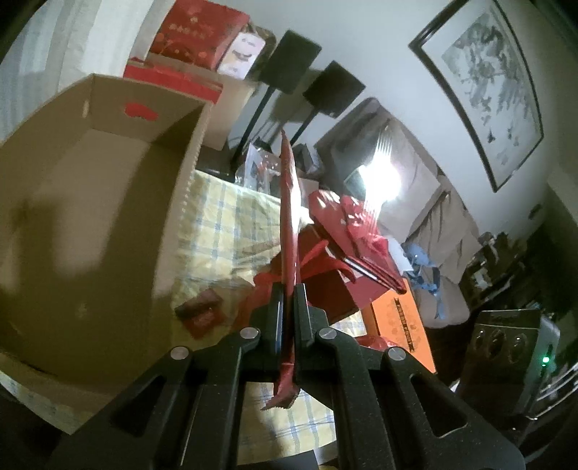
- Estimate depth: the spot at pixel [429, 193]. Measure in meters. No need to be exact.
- 1.10m.
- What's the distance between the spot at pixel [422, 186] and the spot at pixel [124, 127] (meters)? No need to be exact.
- 1.28m.
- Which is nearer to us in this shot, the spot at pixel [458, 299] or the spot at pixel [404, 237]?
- The spot at pixel [404, 237].
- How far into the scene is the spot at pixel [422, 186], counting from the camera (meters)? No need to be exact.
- 1.05m.
